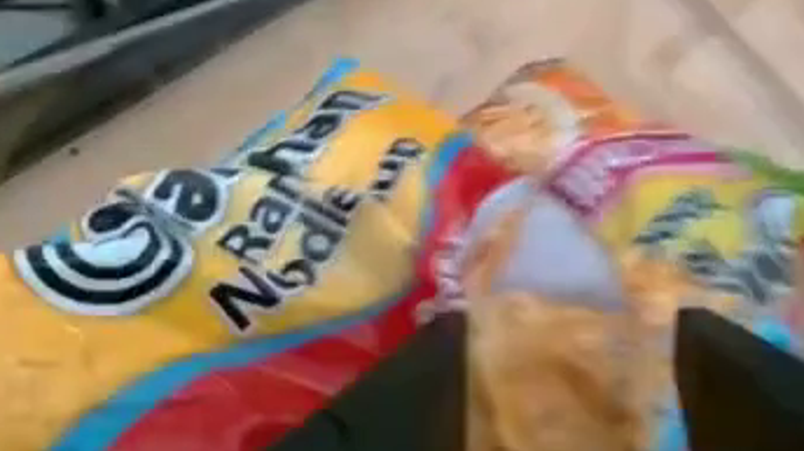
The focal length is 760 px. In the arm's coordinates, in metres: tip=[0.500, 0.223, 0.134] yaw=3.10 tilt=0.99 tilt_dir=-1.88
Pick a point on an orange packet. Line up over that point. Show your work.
Orange packet: at (548, 356)
Where the gripper would land: (499, 394)
Gap right in the image ~ 0.009 m
Gap up in the image ~ 0.007 m
Image right, in the arm's axes = (cos(yaw), sin(yaw)) = (cos(3.10), sin(3.10)) = (-0.999, 0.042)
Image up, in the arm's axes = (-sin(yaw), cos(yaw)) = (-0.042, -0.999)
Move = gap right * image right + gap up * image up = 0.009 * (-0.999, 0.042) + 0.007 * (-0.042, -0.999) = (-0.009, -0.007) m
New position = tip + move = (0.500, 0.223) + (-0.009, -0.007) = (0.491, 0.216) m
Length of the move = sqrt((-0.009)**2 + (-0.007)**2) = 0.011 m
Lined up before moving (within 0.02 m)? 0.011 < 0.02, so yes
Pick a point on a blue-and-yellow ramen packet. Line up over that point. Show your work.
Blue-and-yellow ramen packet: at (188, 288)
Where the gripper would land: (499, 394)
Gap right in the image ~ -0.052 m
Gap up in the image ~ 0.010 m
Image right, in the arm's axes = (cos(yaw), sin(yaw)) = (cos(3.10), sin(3.10)) = (-0.999, 0.042)
Image up, in the arm's axes = (-sin(yaw), cos(yaw)) = (-0.042, -0.999)
Move = gap right * image right + gap up * image up = -0.052 * (-0.999, 0.042) + 0.010 * (-0.042, -0.999) = (0.052, -0.012) m
New position = tip + move = (0.500, 0.223) + (0.052, -0.012) = (0.552, 0.211) m
Length of the move = sqrt(0.052**2 + (-0.012)**2) = 0.053 m
Lined up before moving (within 0.02 m)? 0.053 >= 0.02, so no
